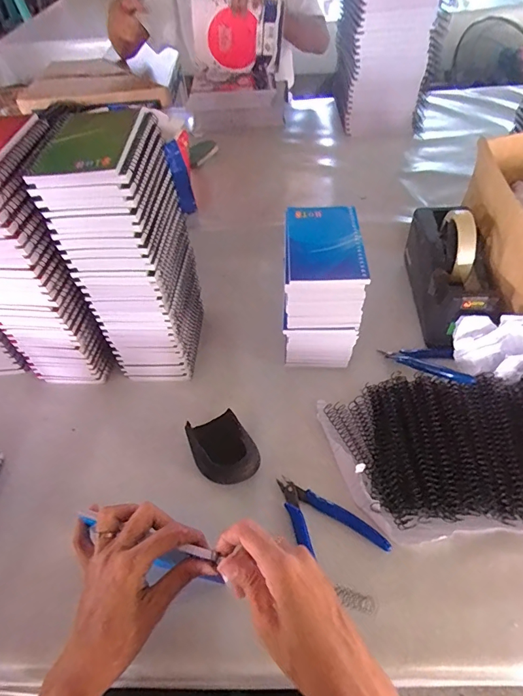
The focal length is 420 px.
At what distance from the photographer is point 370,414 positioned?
0.49 metres

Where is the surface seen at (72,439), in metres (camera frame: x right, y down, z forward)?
(-0.226, 0.109, 0.502)

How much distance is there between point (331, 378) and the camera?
53.2 centimetres

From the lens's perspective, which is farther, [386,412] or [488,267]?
[488,267]

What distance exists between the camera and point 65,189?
1.145 ft

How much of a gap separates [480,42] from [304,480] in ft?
4.95

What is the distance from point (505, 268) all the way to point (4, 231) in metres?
0.54

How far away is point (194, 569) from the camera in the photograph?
342 mm

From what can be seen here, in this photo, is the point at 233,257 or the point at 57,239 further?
the point at 233,257

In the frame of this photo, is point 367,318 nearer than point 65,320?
No

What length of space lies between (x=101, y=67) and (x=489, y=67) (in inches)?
45.23

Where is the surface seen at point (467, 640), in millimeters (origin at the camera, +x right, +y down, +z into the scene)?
(175, 249, 357)

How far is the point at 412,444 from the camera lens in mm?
451

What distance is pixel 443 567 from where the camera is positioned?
1.284 feet

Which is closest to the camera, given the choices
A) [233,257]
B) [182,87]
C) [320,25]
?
[233,257]

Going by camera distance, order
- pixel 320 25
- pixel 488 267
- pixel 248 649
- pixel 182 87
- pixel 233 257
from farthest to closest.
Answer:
pixel 182 87, pixel 320 25, pixel 233 257, pixel 488 267, pixel 248 649

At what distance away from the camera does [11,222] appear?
1.189 ft

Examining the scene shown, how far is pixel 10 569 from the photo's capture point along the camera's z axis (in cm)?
40.9

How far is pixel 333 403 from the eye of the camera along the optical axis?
50.6 cm

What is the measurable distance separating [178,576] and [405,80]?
3.080 feet

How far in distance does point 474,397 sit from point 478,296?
121 mm

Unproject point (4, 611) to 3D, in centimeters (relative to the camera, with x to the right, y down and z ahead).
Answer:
(-23.7, 24.3, 38.6)

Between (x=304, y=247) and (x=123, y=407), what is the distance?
0.29 m
